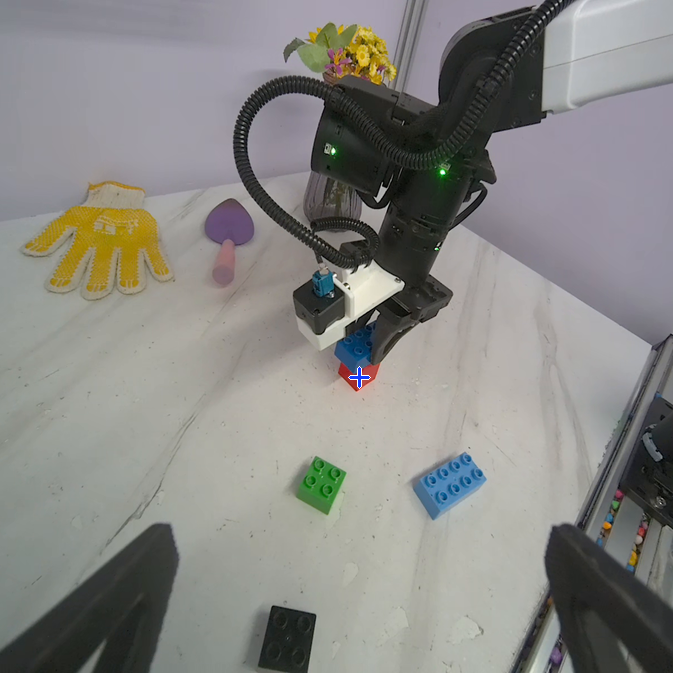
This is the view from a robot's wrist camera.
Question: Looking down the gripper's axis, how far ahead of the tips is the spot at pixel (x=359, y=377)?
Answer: 11.4 inches

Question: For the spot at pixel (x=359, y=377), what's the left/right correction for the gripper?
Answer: left: 0.4 inches

